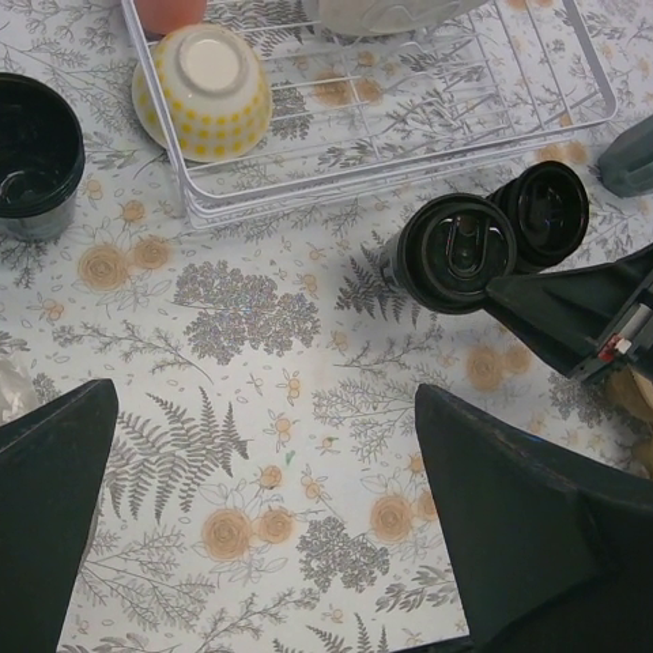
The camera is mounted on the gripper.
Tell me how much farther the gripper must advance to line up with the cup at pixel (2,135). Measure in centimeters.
26.2 centimetres
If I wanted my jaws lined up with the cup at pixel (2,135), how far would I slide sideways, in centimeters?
left: 18.8 centimetres
